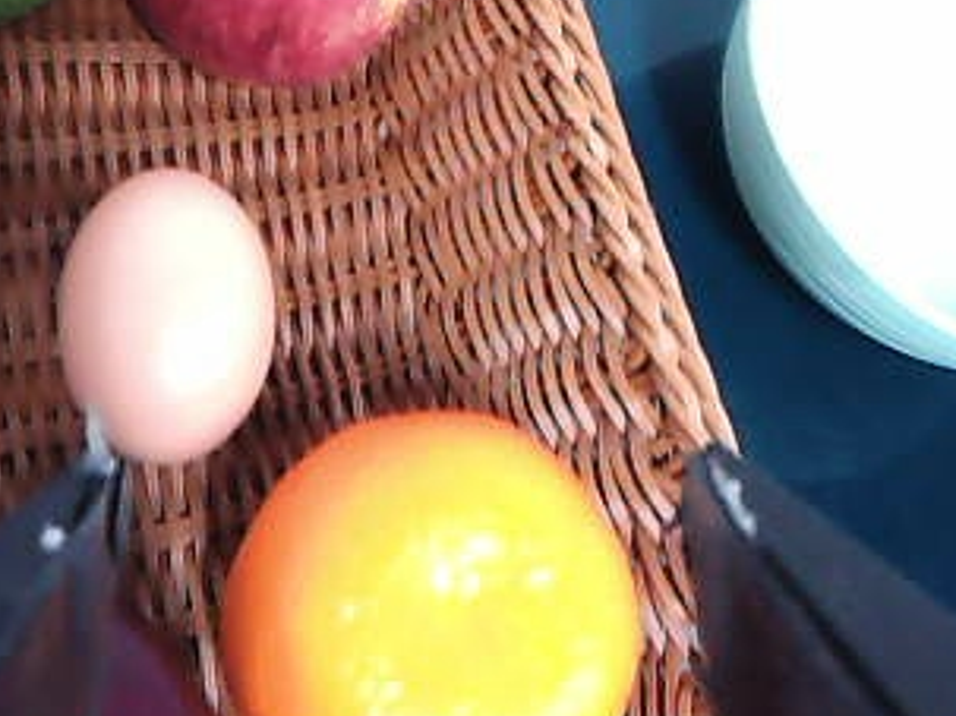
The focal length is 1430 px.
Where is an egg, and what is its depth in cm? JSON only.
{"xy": [165, 294], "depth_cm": 28.1}
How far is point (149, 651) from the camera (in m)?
0.243
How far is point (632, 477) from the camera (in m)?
0.299
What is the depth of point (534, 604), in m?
0.256
